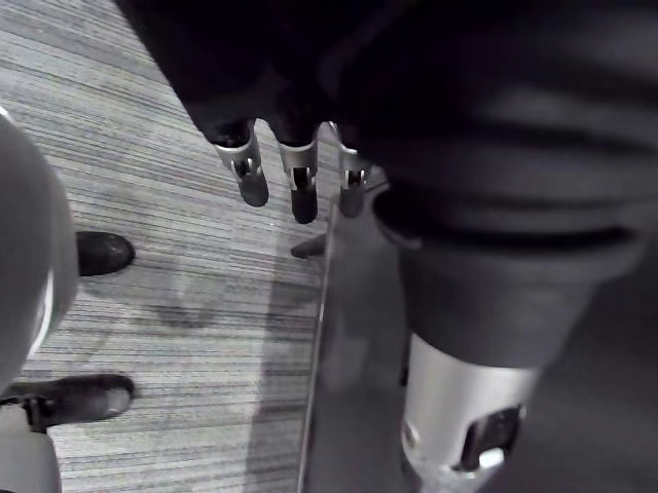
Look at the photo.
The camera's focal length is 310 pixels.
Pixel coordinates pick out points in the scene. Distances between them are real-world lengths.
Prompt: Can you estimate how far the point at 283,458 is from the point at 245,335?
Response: 238 mm

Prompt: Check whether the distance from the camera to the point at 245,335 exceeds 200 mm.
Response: yes

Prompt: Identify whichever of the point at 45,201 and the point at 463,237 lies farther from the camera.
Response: the point at 45,201

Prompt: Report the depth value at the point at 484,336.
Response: 77 mm

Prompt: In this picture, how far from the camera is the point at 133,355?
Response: 475 mm

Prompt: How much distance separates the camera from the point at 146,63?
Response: 506 mm

